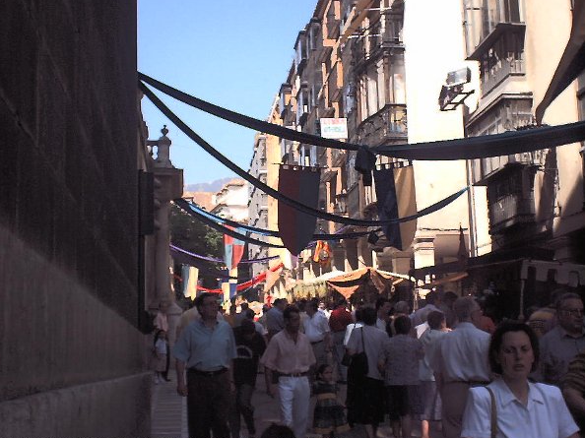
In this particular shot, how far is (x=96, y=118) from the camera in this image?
19.6ft

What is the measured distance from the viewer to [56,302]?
13.5 ft

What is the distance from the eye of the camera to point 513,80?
70.2 feet

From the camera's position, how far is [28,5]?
3.55 meters

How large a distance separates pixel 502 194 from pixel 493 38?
3778mm

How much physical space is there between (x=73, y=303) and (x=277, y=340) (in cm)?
571

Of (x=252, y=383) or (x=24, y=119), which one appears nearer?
(x=24, y=119)

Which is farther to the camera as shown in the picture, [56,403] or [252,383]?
[252,383]

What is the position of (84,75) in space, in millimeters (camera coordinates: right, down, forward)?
(-1163, -803, 5252)

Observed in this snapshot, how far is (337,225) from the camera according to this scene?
4352cm

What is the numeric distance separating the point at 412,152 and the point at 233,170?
223 cm

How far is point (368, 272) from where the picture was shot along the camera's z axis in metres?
25.9

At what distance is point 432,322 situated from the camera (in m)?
10.7

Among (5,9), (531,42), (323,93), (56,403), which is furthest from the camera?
(323,93)

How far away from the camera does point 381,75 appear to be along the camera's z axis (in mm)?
33377

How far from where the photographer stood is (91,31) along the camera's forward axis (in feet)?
18.5

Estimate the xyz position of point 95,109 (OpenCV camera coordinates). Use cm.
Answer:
(-124, -68, 589)

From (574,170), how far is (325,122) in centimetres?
2262

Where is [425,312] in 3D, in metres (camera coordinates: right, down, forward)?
(2.07, 1.45, 14.55)

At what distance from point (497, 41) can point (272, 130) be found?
1418cm

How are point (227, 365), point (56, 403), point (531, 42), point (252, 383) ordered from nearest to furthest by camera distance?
point (56, 403) < point (227, 365) < point (252, 383) < point (531, 42)

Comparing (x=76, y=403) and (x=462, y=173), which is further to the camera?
(x=462, y=173)

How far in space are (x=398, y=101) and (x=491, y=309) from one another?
17.2 meters
